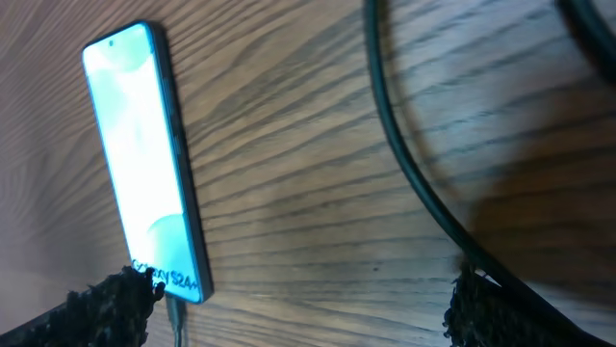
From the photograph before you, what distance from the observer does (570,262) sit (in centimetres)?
9.2

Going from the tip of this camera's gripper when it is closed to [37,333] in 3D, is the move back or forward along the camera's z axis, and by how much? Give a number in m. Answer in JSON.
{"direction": "back", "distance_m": 0.038}

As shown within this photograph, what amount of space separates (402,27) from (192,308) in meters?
0.203

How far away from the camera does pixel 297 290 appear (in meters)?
0.152

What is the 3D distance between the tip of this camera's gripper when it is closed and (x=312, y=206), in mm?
47

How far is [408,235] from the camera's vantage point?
4.60 inches

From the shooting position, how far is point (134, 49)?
16.4cm

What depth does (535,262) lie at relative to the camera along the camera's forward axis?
97 mm

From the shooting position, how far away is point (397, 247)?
12.0 cm

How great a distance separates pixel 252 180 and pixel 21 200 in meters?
0.342

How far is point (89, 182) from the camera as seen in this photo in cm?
24.4

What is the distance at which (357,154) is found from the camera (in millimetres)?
121

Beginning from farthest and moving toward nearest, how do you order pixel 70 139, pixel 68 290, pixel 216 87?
1. pixel 68 290
2. pixel 70 139
3. pixel 216 87

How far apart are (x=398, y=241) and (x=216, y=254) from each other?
0.354ft

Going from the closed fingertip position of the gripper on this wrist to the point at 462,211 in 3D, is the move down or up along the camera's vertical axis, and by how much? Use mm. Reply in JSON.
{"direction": "up", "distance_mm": 22}

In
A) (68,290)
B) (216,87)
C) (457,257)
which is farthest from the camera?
(68,290)

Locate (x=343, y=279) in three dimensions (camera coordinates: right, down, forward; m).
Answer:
(0.017, 0.047, 0.137)

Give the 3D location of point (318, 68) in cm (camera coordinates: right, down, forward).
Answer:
(0.5, -4.0, 12.1)

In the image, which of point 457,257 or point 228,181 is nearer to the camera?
point 457,257

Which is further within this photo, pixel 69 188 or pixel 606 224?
pixel 69 188

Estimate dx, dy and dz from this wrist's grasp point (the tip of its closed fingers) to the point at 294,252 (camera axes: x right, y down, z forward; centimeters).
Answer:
(-0.5, 0.3, 5.3)

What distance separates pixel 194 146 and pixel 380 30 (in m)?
0.112

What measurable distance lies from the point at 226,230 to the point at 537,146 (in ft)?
0.466

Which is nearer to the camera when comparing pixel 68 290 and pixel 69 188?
pixel 69 188

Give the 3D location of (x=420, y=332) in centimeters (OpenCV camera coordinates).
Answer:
(4.6, 6.3, 12.3)

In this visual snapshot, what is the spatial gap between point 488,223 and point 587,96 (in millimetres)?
44

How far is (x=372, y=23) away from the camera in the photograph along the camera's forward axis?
0.342 ft
